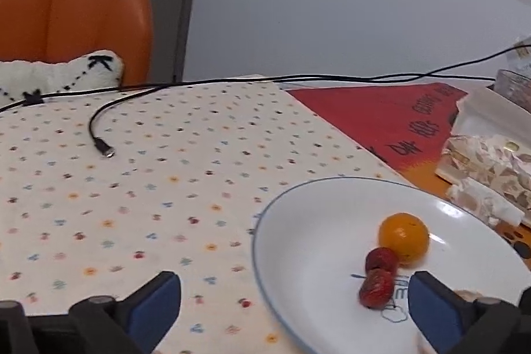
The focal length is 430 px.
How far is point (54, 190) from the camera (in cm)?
31.3
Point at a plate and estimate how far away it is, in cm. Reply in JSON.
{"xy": [315, 234], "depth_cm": 31.3}
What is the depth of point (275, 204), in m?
0.295
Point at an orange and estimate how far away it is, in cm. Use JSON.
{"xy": [402, 232], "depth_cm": 30.4}
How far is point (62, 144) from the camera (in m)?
0.373
